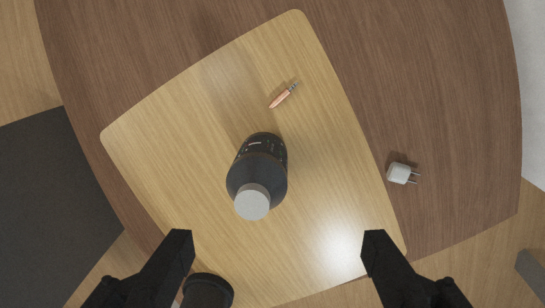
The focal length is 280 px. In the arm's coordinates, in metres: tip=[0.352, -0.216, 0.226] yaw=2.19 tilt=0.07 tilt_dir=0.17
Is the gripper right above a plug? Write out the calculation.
Plug: pixel (281, 97)
Going straight down, the gripper lands at: (283, 130)
Error right in the image ≈ -0.002 m
Error up in the image ≈ 0.042 m
Image right, in the arm's axes = (cos(yaw), sin(yaw)) = (cos(2.19), sin(2.19)) = (-0.580, 0.814)
Image up, in the arm's axes = (-sin(yaw), cos(yaw)) = (-0.814, -0.580)
Move = error right × image right + error up × image up = -0.002 × (-0.580, 0.814) + 0.042 × (-0.814, -0.580) = (-0.033, -0.026) m
Target = tip + move = (0.352, -0.216) + (-0.033, -0.026) = (0.319, -0.242) m
Length of the move = √((-0.033)² + (-0.026)²) = 0.042 m
Lined up (within 0.02 m)? 0.042 ≥ 0.02, so no
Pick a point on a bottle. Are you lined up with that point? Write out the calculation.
Bottle: pixel (258, 176)
Going straight down, the gripper lands at: (283, 130)
Error right in the image ≈ -0.020 m
Error up in the image ≈ -0.014 m
Image right, in the arm's axes = (cos(yaw), sin(yaw)) = (cos(2.19), sin(2.19)) = (-0.580, 0.814)
Image up, in the arm's axes = (-sin(yaw), cos(yaw)) = (-0.814, -0.580)
Move = error right × image right + error up × image up = -0.020 × (-0.580, 0.814) + (-0.014) × (-0.814, -0.580) = (0.023, -0.008) m
Target = tip + move = (0.352, -0.216) + (0.023, -0.008) = (0.375, -0.224) m
Length of the move = √(0.023² + (-0.008)²) = 0.024 m
Lined up (within 0.02 m)? 0.024 ≥ 0.02, so no
